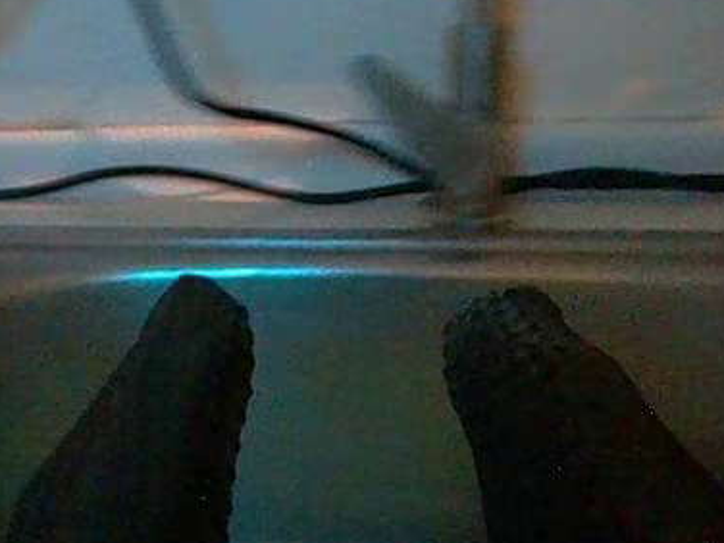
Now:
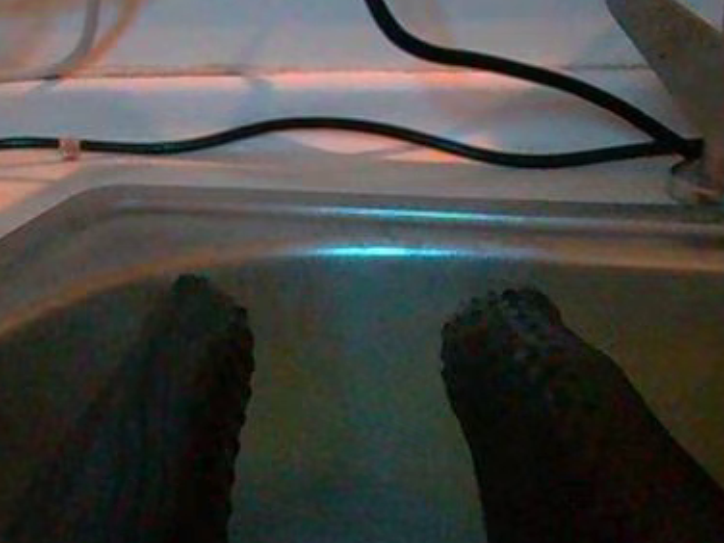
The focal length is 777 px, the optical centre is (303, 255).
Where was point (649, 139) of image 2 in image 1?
[406, 179]
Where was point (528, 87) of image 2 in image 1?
[309, 139]
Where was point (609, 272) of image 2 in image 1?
[363, 285]
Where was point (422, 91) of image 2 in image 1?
[228, 143]
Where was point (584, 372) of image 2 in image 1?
on the gripper
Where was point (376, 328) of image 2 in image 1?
hidden
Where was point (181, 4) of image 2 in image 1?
[15, 68]
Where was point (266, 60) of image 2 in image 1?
[93, 116]
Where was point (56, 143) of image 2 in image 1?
out of view
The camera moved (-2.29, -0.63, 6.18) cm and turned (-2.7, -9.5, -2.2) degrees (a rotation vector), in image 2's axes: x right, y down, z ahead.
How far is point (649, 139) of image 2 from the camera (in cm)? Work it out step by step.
In image 1: (406, 179)
Lens distortion: small
Corrected for the turn = (406, 179) rotated by (2.7, 9.5, 2.2) degrees = (546, 145)
Disparity in x = 546 - 649 = -103 px
Pixels from centre = 546 - 303 = 243 px
Depth = (focal length * move right - pixels from centre * move ahead) / disparity = (777 * (-2.29) - 243 * 6.18) / (-103) = (-1779.33 - 1501.74) / (-103) = -3281.07 / (-103) = 31.9 cm
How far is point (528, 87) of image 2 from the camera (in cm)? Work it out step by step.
In image 1: (309, 139)
Lens distortion: small
Corrected for the turn = (309, 139) rotated by (2.7, 9.5, 2.2) degrees = (445, 102)
Disparity in x = 445 - 528 = -83 px
Pixels from centre = 445 - 303 = 142 px
Depth = (focal length * move right - pixels from centre * move ahead) / disparity = (777 * (-2.29) - 142 * 6.18) / (-83) = (-1779.33 - 877.56) / (-83) = -2656.89 / (-83) = 32.0 cm
